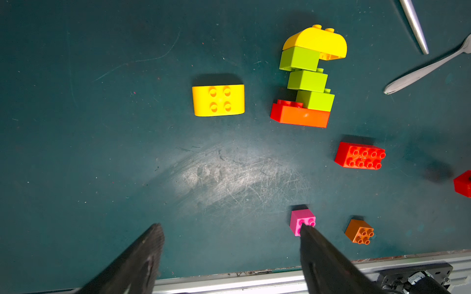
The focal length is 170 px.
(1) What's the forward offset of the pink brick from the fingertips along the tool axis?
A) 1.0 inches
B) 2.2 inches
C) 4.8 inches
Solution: C
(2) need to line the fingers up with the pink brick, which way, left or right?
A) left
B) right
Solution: B
